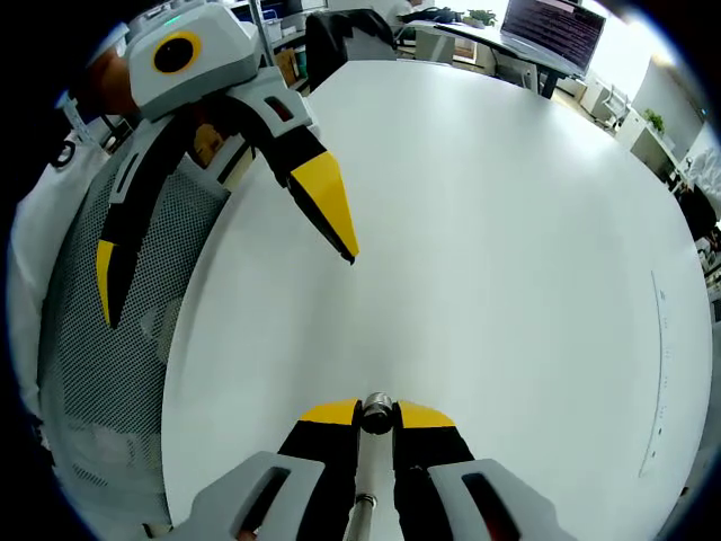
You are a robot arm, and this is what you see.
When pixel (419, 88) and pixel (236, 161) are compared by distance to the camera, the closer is pixel (419, 88).
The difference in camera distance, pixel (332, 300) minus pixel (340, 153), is -5.5 cm.
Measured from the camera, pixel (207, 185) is 20.2 cm away.
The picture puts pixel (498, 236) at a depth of 18.4 cm.
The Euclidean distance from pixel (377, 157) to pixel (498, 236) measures 14.3 cm.
